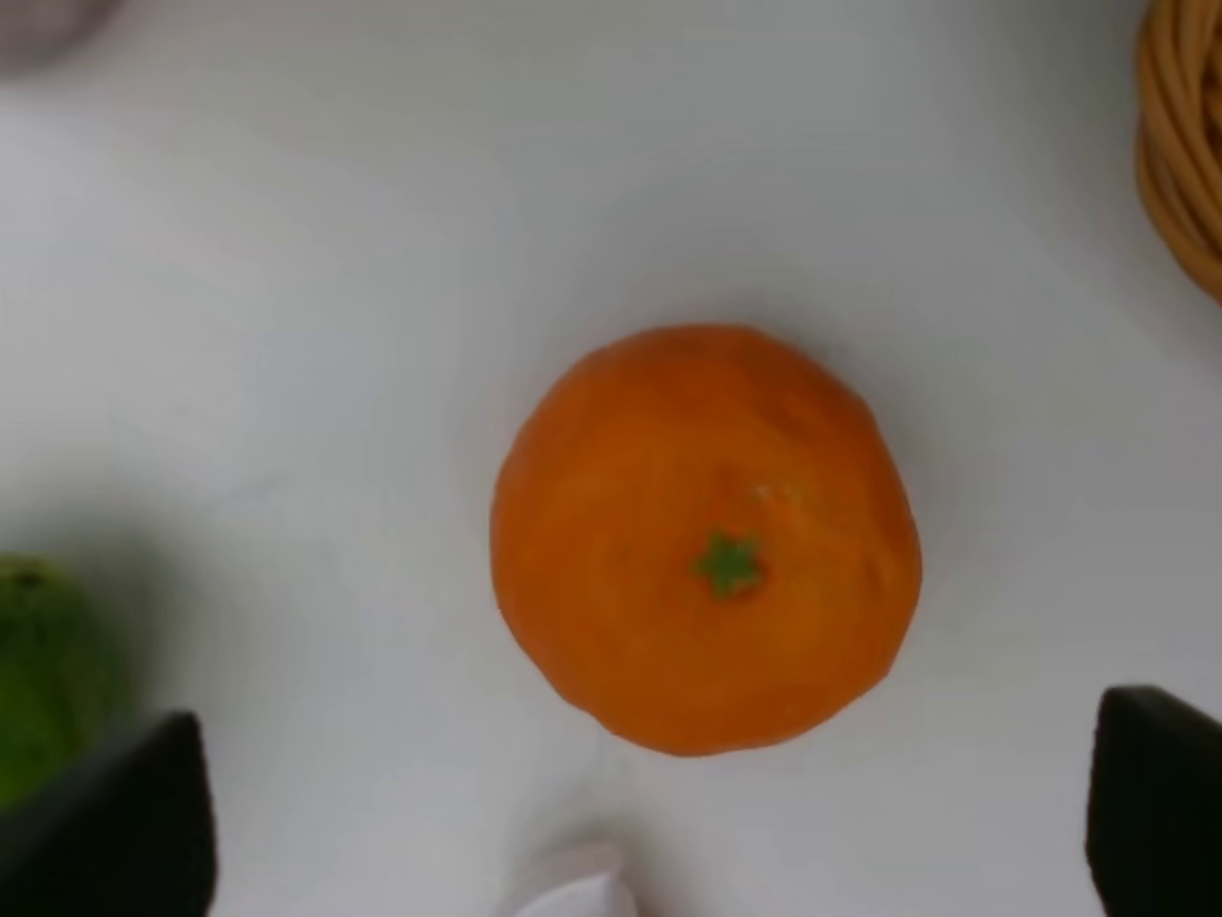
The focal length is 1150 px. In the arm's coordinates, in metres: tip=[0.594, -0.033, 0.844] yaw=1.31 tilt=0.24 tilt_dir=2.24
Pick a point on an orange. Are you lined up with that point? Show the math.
Orange: pixel (707, 539)
Going straight down, the gripper lands at: (575, 572)
Gap right in the picture ≈ 0.021 m
Gap up in the picture ≈ 0.006 m
Picture right, in the arm's axes = (cos(yaw), sin(yaw)) = (cos(1.31), sin(1.31)) = (0.258, 0.966)
Picture up, in the arm's axes = (-sin(yaw), cos(yaw)) = (-0.966, 0.258)
Move = gap right · picture right + gap up · picture up = 0.021 · (0.258, 0.966) + 0.006 · (-0.966, 0.258) = (0.000, 0.022) m
New position = tip + move = (0.594, -0.033) + (0.000, 0.022) = (0.594, -0.011) m
Distance to move = √(0.000² + 0.022²) = 0.022 m
Lined up (within 0.02 m)? 0.022 ≥ 0.02, so no
